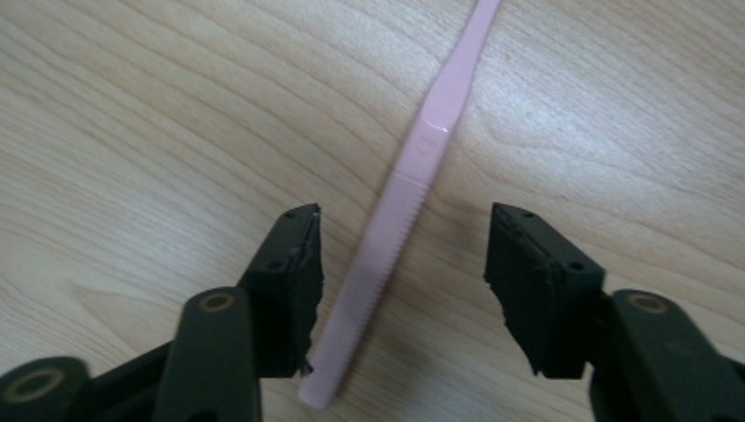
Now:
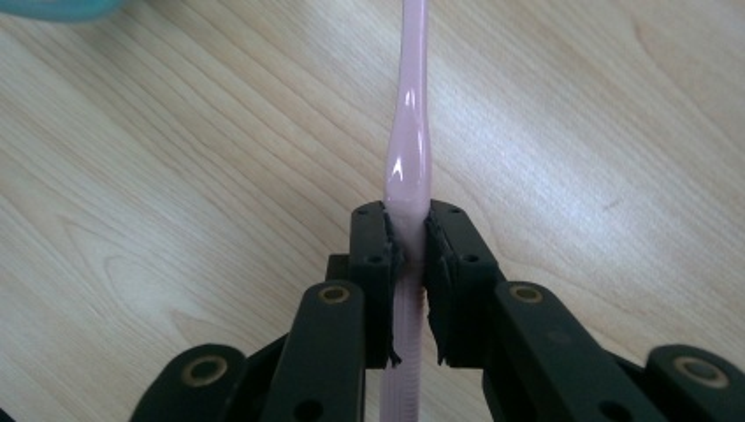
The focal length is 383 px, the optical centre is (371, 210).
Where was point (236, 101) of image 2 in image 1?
out of view
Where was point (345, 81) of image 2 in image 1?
out of view
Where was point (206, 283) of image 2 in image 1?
[108, 245]
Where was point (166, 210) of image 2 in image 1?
[35, 156]
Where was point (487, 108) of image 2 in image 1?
out of view
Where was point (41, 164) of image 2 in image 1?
out of view
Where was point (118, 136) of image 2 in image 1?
out of view
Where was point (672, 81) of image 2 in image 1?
out of view
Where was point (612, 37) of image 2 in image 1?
out of view
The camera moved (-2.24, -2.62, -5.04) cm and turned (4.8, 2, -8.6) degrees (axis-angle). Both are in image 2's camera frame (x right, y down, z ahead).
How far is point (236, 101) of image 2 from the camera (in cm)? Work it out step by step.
Same point in image 1: out of view, so can't triangulate
Estimated depth ≈ 17.9 cm
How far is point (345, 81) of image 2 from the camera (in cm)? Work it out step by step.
Same point in image 1: out of view, so can't triangulate
Estimated depth ≈ 17.4 cm
